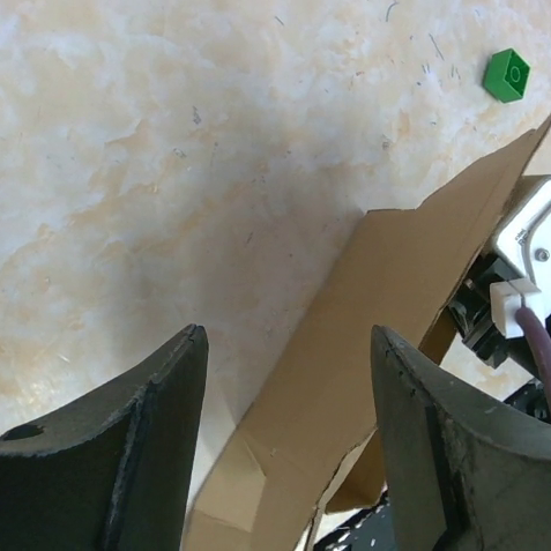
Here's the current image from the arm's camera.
which direction does the paper box at (403,259) need to be dragged to reach the green cube at (505,80), right or left?
right

In screen terms, is the paper box at (403,259) up or down from the green cube at (505,80)?
down

Is the green cube at (505,80) closer to the camera than the paper box at (403,259)? Answer closer if so, farther if not.
farther

